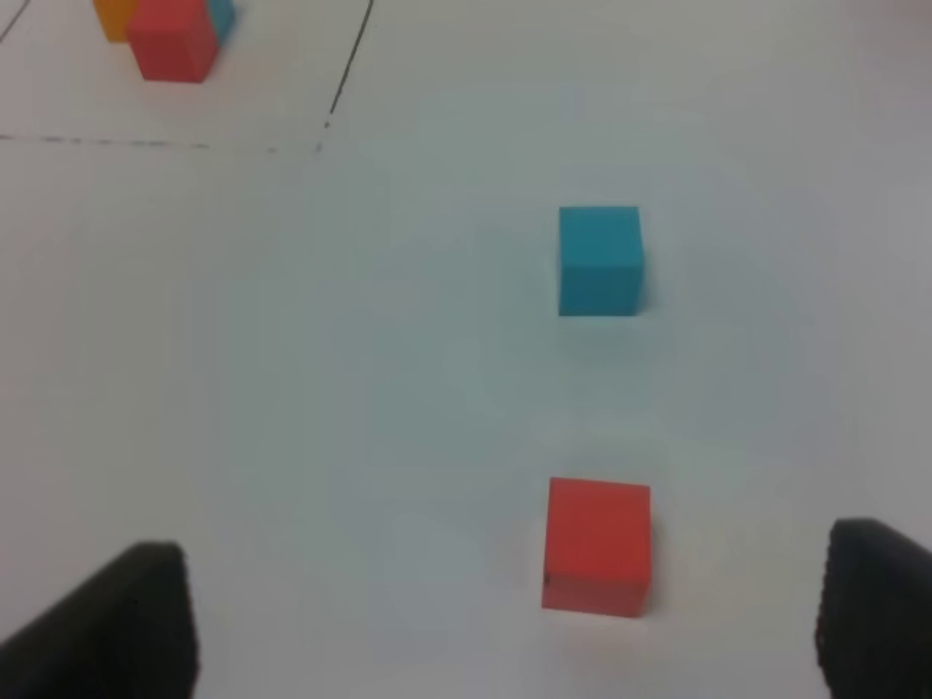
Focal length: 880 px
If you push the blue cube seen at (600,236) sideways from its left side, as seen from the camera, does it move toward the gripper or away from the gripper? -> Away from the gripper
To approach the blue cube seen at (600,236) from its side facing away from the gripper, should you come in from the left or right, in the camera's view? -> Right
